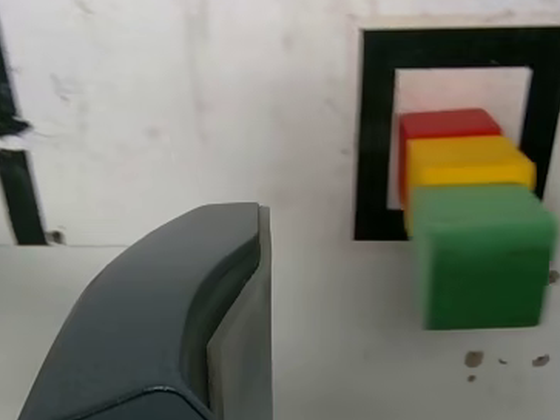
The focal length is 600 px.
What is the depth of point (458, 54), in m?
0.28
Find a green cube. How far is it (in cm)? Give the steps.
Position in the image: (485, 238)
Endpoints: (481, 186), (487, 328)
Size in the image = sqrt((487 - 481)^2 + (328 - 186)^2) = 142 px
True size ≈ 5.2 cm
Depth = focal length * true size / size in the image = 600 * 5.2 / 142 = 22.0 cm
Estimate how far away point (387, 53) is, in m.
0.28
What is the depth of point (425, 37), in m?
0.27
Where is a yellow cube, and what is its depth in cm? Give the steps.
Position in the image: (457, 161)
Endpoints: (408, 162), (531, 162)
Size in the image = 531 - 408 = 123 px
True size ≈ 4.7 cm
Depth = focal length * true size / size in the image = 600 * 4.7 / 123 = 22.9 cm
